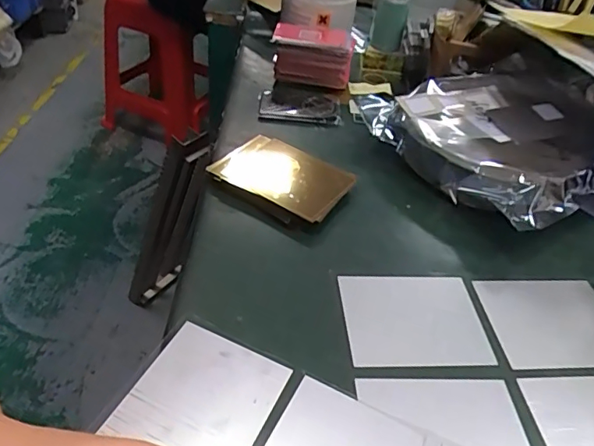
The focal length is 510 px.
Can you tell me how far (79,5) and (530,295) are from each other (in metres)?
2.700

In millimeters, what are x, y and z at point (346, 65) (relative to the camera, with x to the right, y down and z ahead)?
(58, -185, 599)

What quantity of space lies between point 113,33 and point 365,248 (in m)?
1.495

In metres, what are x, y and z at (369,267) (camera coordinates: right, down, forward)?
(0.057, 0.035, 0.397)

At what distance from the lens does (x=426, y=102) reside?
0.518 m

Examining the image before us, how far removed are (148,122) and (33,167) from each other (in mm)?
395

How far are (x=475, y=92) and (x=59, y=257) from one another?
1.190m

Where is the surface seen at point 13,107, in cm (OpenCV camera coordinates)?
(-99.9, -40.5, 179.6)

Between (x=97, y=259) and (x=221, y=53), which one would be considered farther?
(x=97, y=259)

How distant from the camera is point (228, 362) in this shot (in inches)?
12.79

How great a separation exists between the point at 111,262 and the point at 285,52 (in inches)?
38.26

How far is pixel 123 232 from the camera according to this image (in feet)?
4.783

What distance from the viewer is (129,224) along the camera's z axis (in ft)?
4.838

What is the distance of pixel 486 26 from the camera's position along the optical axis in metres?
0.612

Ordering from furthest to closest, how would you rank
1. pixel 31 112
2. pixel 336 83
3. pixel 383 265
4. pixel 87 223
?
pixel 31 112 > pixel 87 223 > pixel 336 83 > pixel 383 265

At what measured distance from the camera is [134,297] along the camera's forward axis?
1.266 meters

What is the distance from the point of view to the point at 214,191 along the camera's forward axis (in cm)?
44.8

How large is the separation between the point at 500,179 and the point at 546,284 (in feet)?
0.321

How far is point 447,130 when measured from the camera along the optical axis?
19.10 inches

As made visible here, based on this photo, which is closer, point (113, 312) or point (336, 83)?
point (336, 83)

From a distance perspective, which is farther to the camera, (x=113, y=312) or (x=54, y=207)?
(x=54, y=207)

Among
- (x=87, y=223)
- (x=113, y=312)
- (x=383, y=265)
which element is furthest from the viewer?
(x=87, y=223)

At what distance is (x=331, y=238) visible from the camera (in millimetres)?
424
